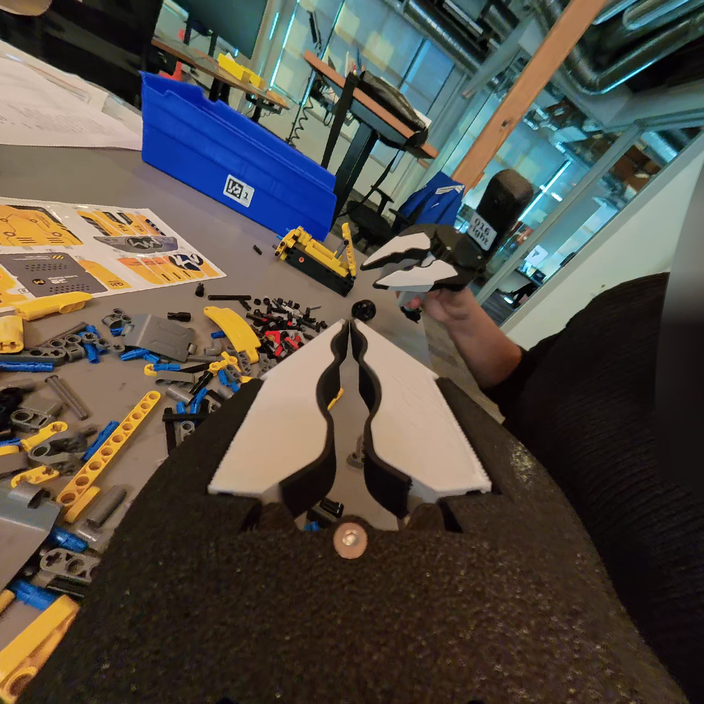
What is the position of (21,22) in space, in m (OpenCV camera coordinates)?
(-1.420, -1.416, 1.268)

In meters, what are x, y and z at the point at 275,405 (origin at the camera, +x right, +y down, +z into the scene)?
(-0.022, 0.016, 0.085)

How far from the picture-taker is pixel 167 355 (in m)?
0.206

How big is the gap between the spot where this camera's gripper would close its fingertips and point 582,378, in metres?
0.267

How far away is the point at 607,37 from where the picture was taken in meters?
2.656

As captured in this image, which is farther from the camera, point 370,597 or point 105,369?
point 105,369

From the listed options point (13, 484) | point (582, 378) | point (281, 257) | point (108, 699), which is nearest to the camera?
point (108, 699)

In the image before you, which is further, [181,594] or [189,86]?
[189,86]

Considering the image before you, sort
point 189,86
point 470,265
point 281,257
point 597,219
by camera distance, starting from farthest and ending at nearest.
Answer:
point 597,219 > point 189,86 > point 281,257 > point 470,265

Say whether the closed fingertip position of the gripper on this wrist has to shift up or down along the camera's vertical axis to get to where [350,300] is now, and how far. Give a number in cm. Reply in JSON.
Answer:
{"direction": "up", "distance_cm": 6.5}

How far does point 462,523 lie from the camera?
0.058 meters

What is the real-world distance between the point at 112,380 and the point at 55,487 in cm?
6.7

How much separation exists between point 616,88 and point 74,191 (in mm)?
4943

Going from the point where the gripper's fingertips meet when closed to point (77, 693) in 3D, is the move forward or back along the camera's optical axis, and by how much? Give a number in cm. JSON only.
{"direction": "back", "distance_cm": 11.6}

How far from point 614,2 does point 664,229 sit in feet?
5.269

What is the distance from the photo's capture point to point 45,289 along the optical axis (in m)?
0.205

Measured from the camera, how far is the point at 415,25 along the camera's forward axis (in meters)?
4.778

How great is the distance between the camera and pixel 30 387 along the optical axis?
15.4cm

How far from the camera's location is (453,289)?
1.072ft

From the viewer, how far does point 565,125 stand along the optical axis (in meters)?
4.651

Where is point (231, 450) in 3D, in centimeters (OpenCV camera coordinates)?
(-2.9, 2.4, 7.2)

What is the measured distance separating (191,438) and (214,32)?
6.802m

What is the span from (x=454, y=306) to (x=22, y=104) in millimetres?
588

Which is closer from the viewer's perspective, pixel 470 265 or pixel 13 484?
pixel 13 484

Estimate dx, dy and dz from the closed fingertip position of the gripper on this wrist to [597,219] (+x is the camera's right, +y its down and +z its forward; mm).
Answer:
(3356, -1800, 3891)

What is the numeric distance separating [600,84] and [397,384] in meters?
4.504

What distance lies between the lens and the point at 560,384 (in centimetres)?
30.9
